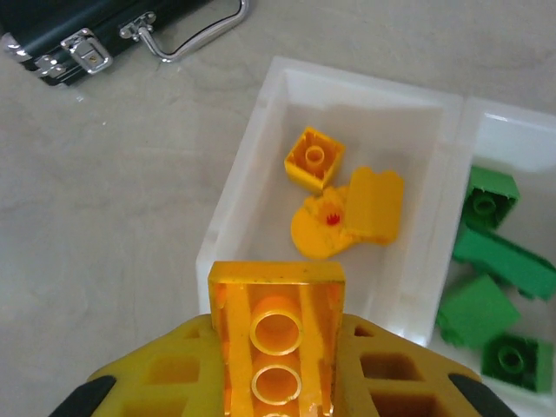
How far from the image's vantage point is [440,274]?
0.178 meters

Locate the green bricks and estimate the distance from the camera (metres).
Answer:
(486, 278), 0.216 metres

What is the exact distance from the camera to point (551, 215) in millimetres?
247

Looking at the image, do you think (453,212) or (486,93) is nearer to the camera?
(453,212)

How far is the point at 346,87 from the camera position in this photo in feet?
0.697

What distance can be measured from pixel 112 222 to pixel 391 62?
0.280 meters

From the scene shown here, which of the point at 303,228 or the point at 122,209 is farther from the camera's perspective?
the point at 122,209

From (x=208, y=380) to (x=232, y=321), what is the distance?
16 millimetres

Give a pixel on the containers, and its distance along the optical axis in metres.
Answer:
(235, 195), 0.204 metres

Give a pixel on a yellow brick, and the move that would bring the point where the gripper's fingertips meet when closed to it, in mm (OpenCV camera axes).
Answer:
[276, 314], offset (-1, -12, -17)

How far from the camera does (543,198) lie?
0.813ft

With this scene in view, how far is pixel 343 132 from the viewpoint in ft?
0.872

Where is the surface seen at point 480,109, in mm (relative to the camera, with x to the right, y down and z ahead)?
(119, -57, 194)

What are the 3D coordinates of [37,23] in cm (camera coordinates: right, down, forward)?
(-18.7, -14.7, 26.8)

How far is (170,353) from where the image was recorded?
71mm

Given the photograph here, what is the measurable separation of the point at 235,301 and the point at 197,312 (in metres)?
0.208

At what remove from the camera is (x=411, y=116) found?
0.215 meters

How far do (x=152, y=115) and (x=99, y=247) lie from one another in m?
0.126

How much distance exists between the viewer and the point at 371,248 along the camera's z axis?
261 millimetres

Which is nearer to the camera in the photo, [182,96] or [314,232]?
[314,232]
